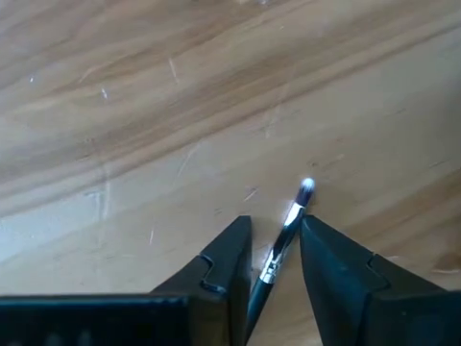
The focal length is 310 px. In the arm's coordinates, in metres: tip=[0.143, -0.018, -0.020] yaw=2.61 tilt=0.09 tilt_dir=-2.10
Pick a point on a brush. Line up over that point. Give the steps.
Brush: pixel (285, 231)
Going straight down, the gripper lands at: (280, 224)
Error right in the image ≈ 0.002 m
Error up in the image ≈ -0.002 m
Image right, in the arm's axes = (cos(yaw), sin(yaw)) = (cos(2.61), sin(2.61)) = (-0.862, 0.507)
Image up, in the arm's axes = (-sin(yaw), cos(yaw)) = (-0.507, -0.862)
Move = error right × image right + error up × image up = 0.002 × (-0.862, 0.507) + (-0.002) × (-0.507, -0.862) = (-0.001, 0.003) m
Target = tip + move = (0.143, -0.018) + (-0.001, 0.003) = (0.142, -0.015) m
Distance to move = √((-0.001)² + 0.003²) = 0.003 m
Already lined up (within 0.02 m)? 0.003 < 0.02, so yes
